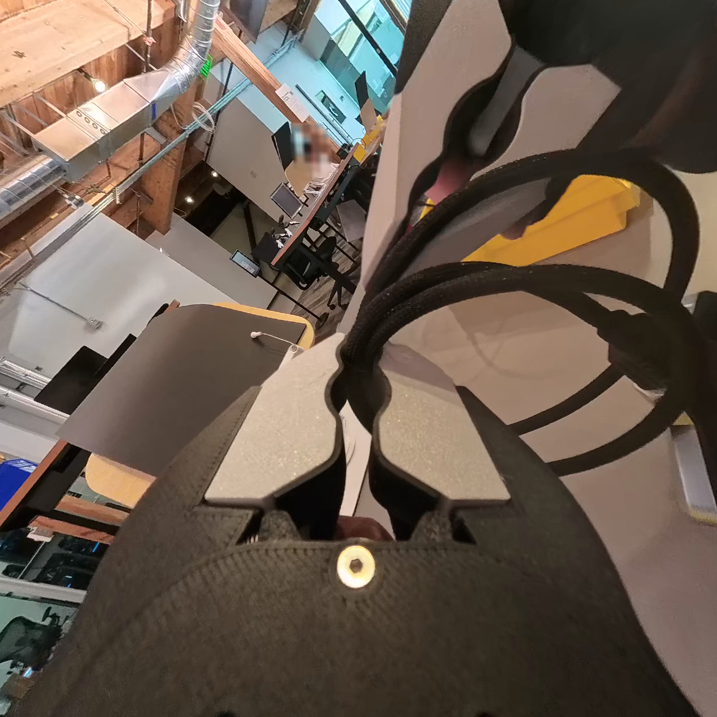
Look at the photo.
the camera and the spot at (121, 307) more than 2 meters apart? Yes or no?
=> Yes
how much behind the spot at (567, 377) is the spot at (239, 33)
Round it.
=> About 3.9 meters.
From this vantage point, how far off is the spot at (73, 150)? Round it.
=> 2.6 meters.
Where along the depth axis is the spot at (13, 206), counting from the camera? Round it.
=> About 2.4 meters from the camera.
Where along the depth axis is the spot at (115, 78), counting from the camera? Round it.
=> Close to 3.5 meters.
